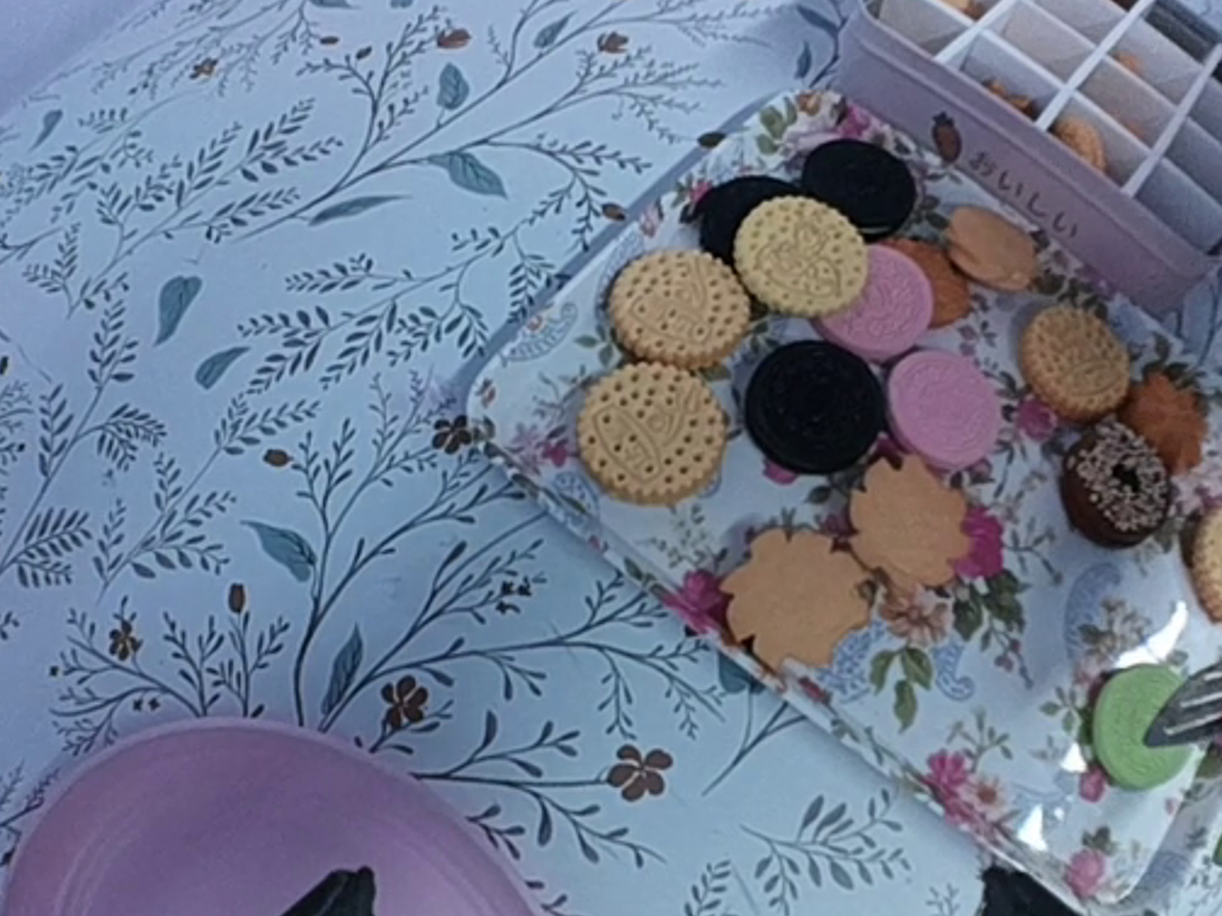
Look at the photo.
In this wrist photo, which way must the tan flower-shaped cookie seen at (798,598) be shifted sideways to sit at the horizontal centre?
Left
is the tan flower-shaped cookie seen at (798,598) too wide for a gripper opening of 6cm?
No
